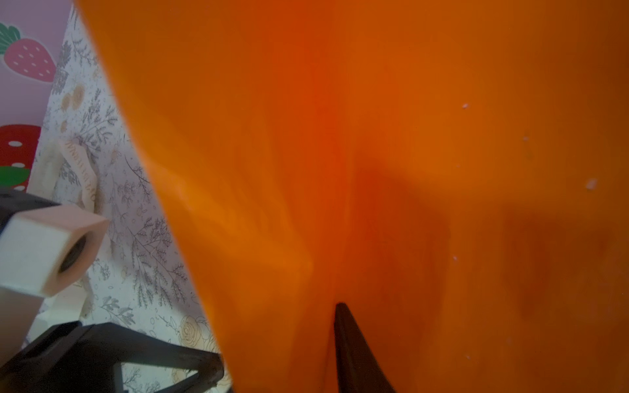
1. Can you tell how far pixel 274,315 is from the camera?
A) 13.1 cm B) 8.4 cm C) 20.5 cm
A
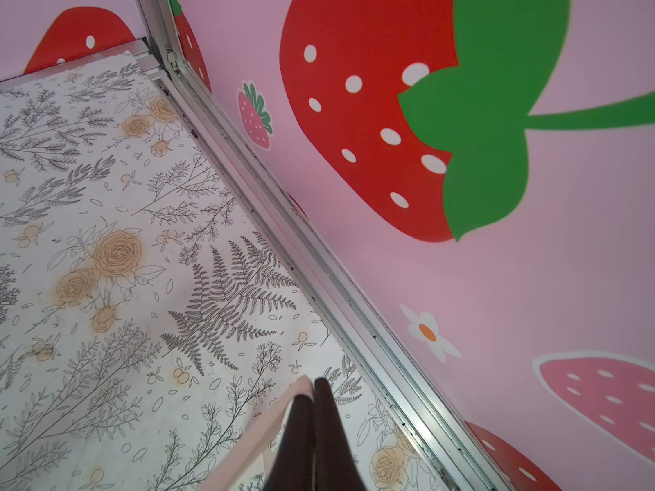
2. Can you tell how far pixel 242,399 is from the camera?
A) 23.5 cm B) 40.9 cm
A
